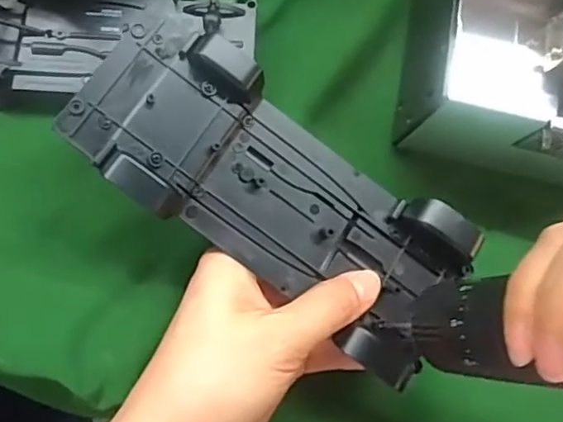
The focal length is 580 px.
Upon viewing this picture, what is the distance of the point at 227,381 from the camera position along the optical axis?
23.7cm

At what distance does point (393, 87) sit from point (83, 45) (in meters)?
0.177

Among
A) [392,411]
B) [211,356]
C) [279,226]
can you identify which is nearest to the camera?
[211,356]

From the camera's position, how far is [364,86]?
1.084ft

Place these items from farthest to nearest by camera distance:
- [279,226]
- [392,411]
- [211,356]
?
[392,411]
[279,226]
[211,356]

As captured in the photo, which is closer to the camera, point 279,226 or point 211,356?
point 211,356

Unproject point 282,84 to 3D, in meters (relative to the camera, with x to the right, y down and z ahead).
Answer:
(0.000, -0.074, 0.325)

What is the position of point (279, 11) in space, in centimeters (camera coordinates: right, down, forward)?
(-0.1, -12.2, 33.6)

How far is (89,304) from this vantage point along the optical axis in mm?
300

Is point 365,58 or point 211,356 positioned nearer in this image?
point 211,356

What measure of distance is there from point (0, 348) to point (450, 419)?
22.6cm

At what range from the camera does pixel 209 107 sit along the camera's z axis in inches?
9.99

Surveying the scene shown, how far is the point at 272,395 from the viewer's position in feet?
0.798

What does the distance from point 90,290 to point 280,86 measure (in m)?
0.152

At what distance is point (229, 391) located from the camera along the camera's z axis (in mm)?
237

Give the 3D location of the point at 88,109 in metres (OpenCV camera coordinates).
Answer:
(-0.083, -0.044, 0.237)

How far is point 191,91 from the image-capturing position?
0.251m

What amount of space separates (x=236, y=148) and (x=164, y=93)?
41 millimetres

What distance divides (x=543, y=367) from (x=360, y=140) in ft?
0.578

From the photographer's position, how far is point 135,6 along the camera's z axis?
306 millimetres

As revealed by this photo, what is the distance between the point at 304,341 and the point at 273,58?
0.537ft

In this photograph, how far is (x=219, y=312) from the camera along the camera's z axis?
0.248m

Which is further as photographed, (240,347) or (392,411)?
(392,411)
